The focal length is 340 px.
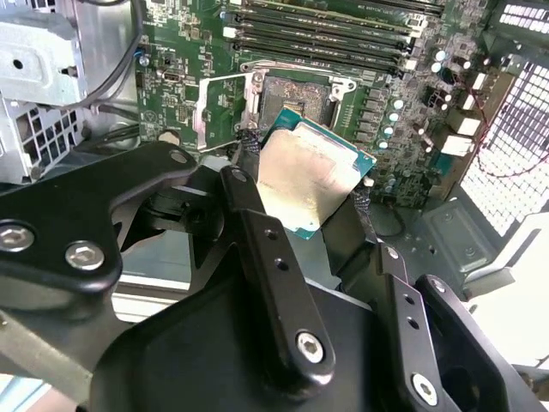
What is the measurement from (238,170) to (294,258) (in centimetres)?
4.2

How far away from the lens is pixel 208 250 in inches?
4.27

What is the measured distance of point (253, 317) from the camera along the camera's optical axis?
0.070 meters

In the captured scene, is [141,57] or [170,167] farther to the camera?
[141,57]

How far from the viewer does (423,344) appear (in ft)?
0.259

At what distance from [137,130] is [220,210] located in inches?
10.87

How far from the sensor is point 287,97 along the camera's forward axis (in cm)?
30.5

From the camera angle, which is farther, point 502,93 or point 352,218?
point 502,93

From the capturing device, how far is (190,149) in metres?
0.341

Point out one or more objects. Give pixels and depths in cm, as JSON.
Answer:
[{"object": "cpu cover", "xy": [219, 111], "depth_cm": 31.7}]

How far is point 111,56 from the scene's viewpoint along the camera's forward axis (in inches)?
12.00

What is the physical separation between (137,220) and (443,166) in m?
0.317

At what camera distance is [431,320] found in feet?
0.346

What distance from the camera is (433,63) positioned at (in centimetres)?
28.6

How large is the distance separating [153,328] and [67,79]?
22.6 centimetres

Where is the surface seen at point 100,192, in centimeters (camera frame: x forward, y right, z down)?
(7.7, -3.9, -0.3)

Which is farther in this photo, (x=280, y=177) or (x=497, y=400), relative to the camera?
(x=280, y=177)

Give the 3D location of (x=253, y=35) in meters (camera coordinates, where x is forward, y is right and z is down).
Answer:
(0.275, -0.016, -0.137)
